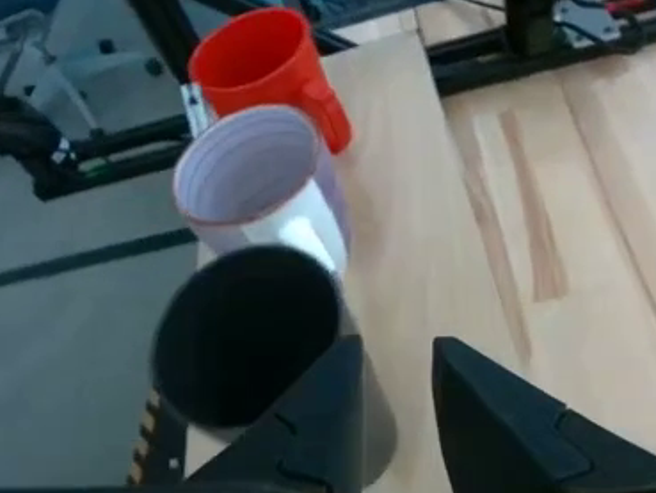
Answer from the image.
Prompt: Guess how far the spot at pixel (395, 194) is from the lens. Measure in inches.
Response: 15.8 inches.

Prompt: In this picture, how far from the camera is the spot at pixel (27, 335) in inches?
Response: 72.4 inches.

Prompt: Where along the depth axis is the spot at pixel (214, 184), counting from the camera in inches?
Response: 13.6 inches.

Prompt: How far is the spot at pixel (9, 25) from me, looking through this camera in inches?
Response: 83.8 inches.

